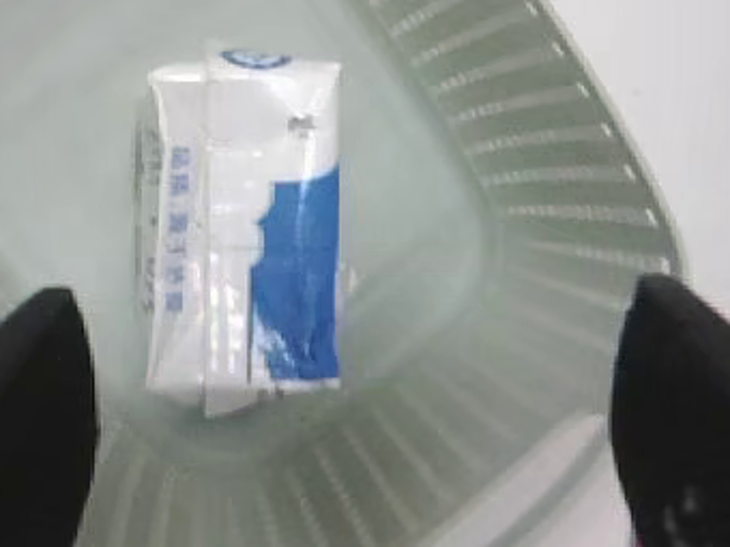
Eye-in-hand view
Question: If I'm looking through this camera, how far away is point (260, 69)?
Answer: Roughly 21.3 cm from the viewpoint.

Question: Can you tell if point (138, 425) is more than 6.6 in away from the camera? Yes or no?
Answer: Yes.

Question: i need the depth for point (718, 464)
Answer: I'd estimate 9.7 cm.

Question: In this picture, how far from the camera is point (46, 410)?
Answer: About 10.5 cm.

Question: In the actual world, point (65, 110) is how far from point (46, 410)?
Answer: approx 21.3 cm

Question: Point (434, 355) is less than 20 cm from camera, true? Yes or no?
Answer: No.

